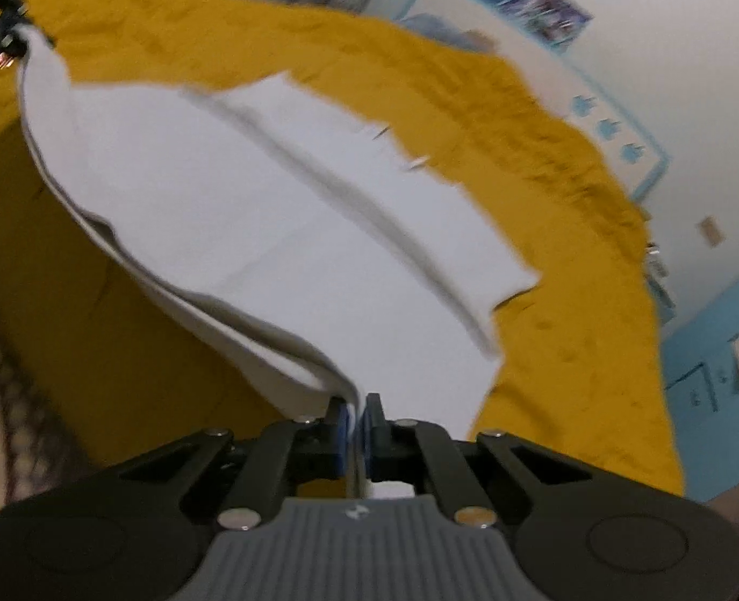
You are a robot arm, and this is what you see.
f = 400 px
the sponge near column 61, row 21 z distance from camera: no sponge in this image
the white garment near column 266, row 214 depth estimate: 35.7 centimetres
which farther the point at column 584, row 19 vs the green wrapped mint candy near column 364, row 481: no green wrapped mint candy in view
